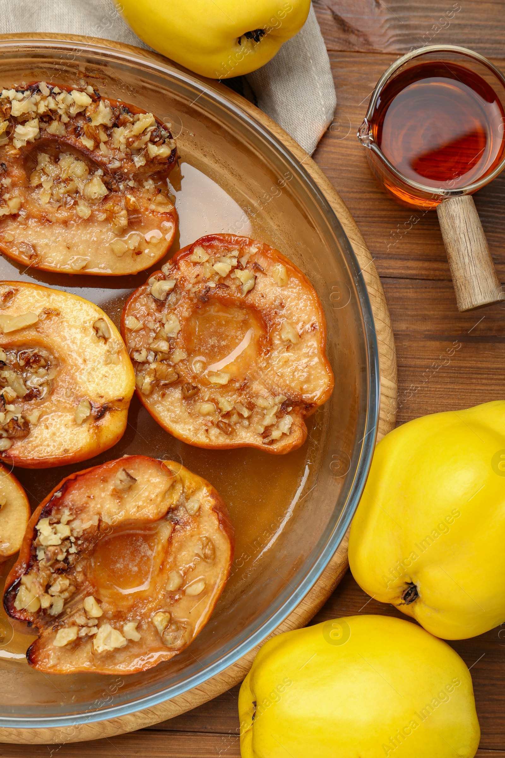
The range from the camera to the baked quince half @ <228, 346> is 30.5cm.
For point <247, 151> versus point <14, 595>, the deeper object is point <247, 151>.
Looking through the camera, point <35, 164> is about 30.1cm away.
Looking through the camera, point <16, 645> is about 30.2cm away.
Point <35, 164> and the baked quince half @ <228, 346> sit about 9.6cm from each other.
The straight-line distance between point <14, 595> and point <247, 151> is 17.8cm.
